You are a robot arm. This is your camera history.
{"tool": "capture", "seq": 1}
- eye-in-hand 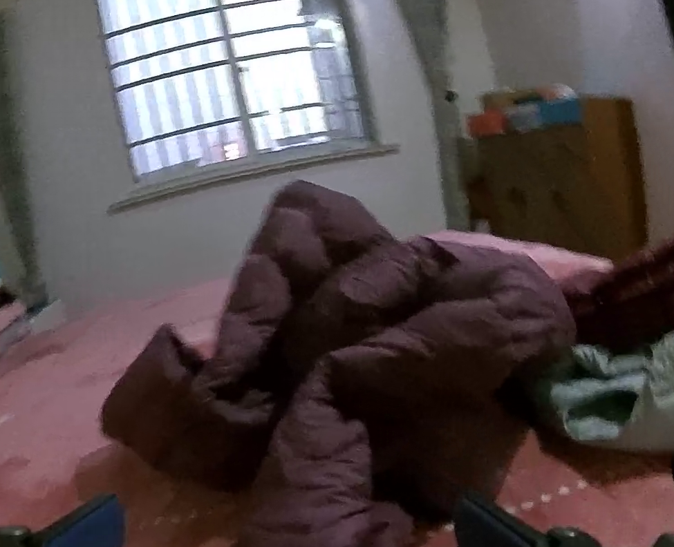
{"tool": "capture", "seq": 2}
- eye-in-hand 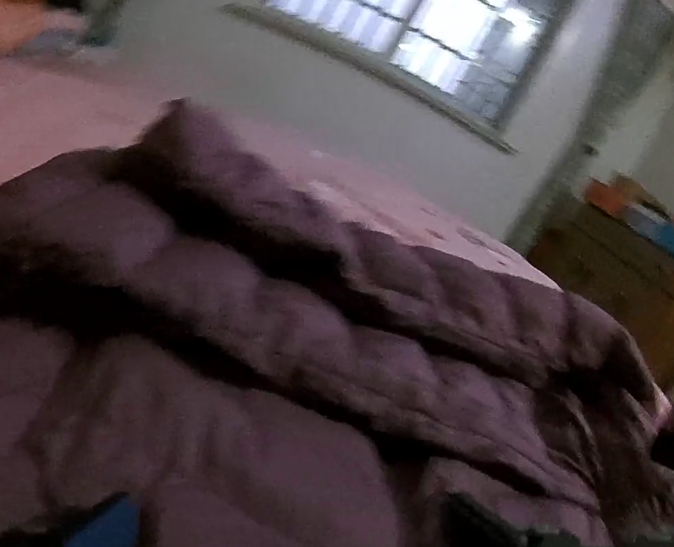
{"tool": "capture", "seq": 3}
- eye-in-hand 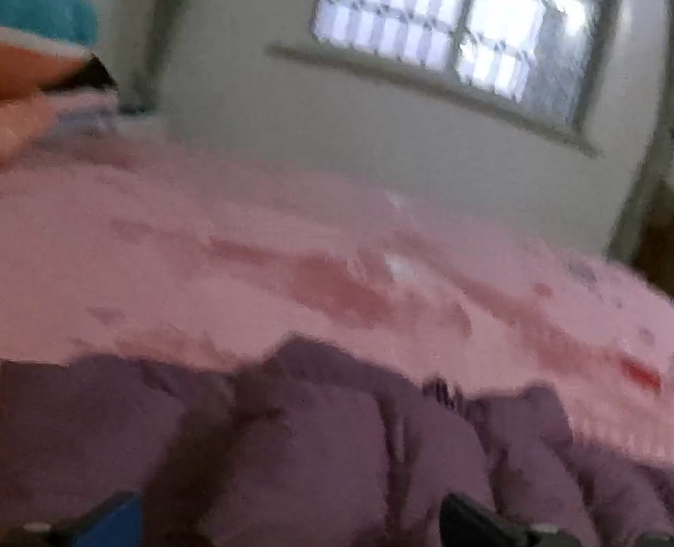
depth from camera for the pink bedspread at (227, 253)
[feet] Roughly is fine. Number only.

2

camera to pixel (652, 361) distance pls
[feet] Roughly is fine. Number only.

2

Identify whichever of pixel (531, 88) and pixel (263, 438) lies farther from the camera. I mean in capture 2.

pixel (531, 88)

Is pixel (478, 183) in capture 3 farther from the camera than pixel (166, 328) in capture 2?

Yes

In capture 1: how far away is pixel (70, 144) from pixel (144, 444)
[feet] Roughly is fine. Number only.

8

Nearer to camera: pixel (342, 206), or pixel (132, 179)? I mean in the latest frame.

pixel (132, 179)

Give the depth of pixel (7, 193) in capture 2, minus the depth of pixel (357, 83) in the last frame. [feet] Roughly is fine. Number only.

-7

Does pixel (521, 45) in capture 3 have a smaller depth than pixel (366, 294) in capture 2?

No

